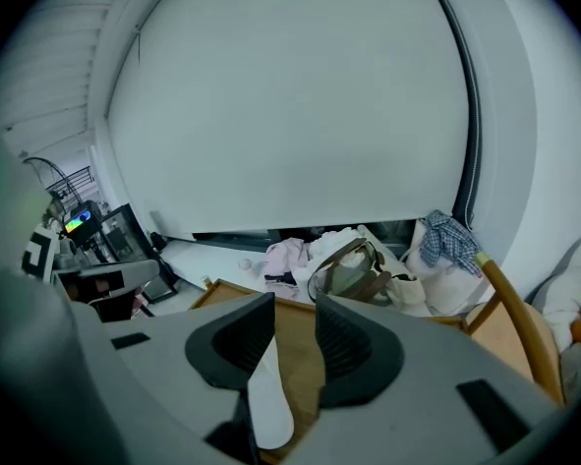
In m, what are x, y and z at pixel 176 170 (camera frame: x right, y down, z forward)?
(-0.685, -0.361, 0.726)

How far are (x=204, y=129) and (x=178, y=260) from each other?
1189 mm

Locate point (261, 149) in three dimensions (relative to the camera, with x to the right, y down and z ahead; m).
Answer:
(-0.119, -0.325, 0.533)

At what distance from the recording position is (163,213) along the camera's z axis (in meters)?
1.062

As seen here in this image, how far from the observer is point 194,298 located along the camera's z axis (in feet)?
4.466

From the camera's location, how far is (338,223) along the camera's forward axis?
0.632 m

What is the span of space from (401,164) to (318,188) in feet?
1.061

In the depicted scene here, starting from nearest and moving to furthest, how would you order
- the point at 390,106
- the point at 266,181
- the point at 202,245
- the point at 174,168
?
the point at 390,106, the point at 266,181, the point at 174,168, the point at 202,245

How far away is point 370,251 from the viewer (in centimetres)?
48.2

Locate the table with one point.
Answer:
(300, 370)

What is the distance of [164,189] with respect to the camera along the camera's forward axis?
2.805 ft

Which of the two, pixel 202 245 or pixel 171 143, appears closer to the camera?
pixel 171 143

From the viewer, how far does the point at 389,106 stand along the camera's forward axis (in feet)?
1.040

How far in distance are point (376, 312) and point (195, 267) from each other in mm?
1307

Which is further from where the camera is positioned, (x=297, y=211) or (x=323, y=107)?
(x=297, y=211)

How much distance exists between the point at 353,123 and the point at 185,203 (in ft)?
3.368

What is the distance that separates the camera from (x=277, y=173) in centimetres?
57.4

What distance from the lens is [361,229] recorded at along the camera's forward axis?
555 millimetres
